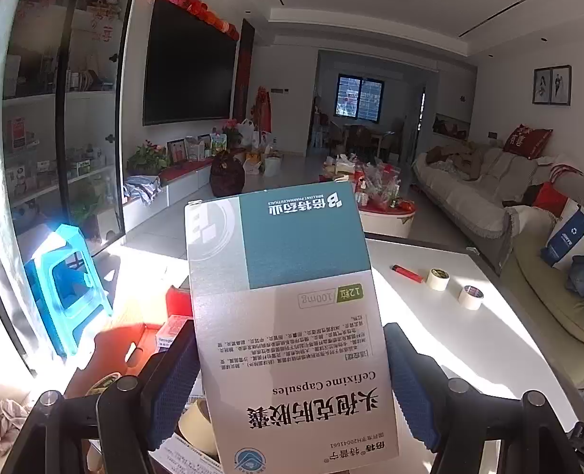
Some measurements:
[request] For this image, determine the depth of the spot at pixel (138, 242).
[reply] approximately 175.1 cm
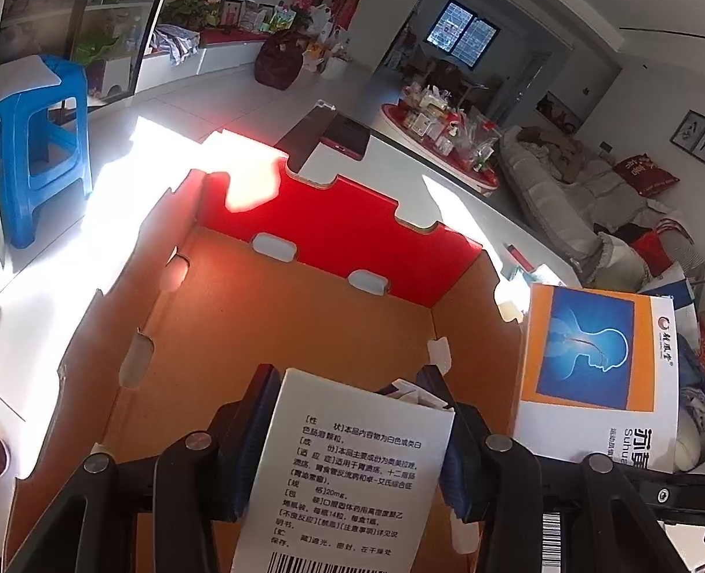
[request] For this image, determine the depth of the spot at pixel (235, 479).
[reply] approximately 7.0 cm
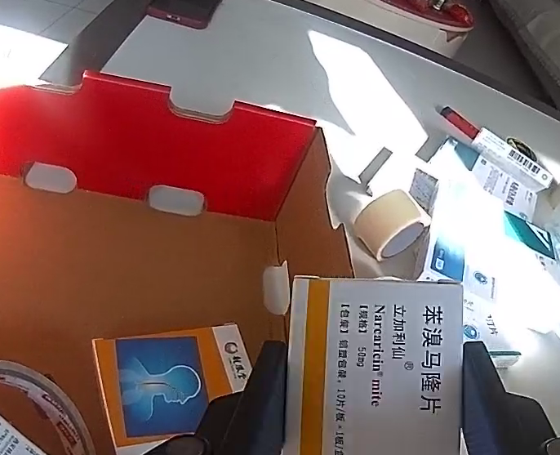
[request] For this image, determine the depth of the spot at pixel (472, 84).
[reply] approximately 70.2 cm
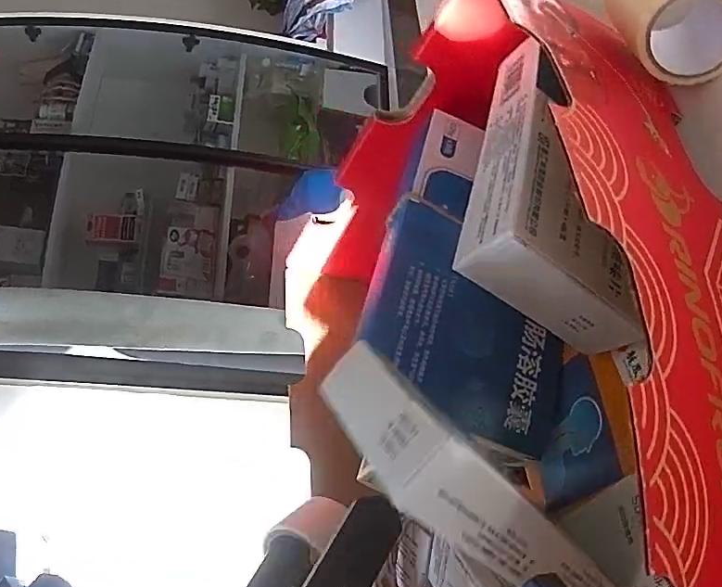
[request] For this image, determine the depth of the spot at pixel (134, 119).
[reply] approximately 148.2 cm
